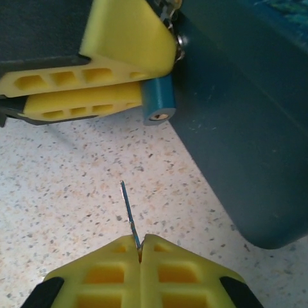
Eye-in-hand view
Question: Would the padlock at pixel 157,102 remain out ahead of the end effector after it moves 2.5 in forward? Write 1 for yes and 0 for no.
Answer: 0

